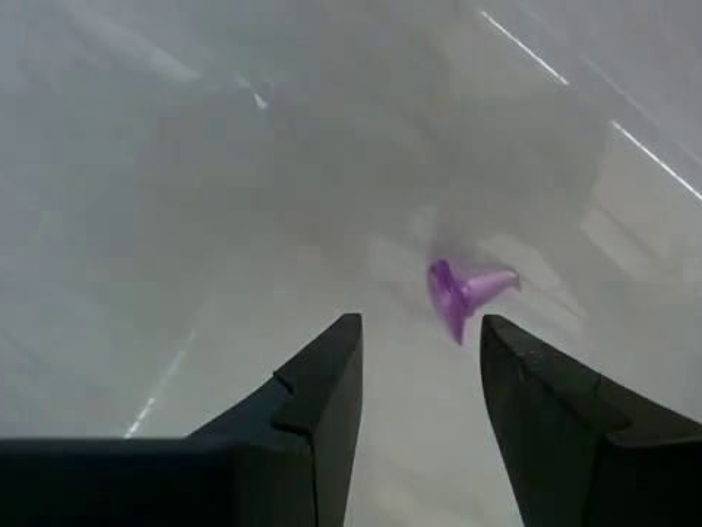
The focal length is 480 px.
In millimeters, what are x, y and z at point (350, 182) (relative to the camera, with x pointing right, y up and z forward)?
(0, 18, 109)

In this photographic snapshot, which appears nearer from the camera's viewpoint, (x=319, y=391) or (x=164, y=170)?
(x=319, y=391)

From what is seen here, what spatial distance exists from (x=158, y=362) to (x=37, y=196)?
1.98 inches

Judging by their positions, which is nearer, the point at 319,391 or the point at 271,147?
the point at 319,391

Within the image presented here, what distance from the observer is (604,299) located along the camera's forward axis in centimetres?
12.2

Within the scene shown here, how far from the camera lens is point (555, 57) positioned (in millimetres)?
96

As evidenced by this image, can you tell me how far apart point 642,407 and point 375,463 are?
0.102 m

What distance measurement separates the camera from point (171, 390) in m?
0.137

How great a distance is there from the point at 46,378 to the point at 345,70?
0.115m

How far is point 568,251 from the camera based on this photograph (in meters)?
0.116

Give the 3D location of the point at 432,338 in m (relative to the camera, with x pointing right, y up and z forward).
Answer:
(0.022, -0.020, 0.128)

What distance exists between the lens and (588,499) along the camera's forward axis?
61 mm

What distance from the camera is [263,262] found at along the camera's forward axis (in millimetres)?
118

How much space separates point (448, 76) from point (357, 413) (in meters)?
0.071

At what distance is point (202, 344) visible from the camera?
0.425 ft

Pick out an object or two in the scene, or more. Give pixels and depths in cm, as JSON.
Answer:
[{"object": "small purple trinket", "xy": [464, 290], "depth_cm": 12.1}]

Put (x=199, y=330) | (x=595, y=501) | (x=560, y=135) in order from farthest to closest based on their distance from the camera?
(x=199, y=330), (x=560, y=135), (x=595, y=501)

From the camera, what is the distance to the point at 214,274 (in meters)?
0.120
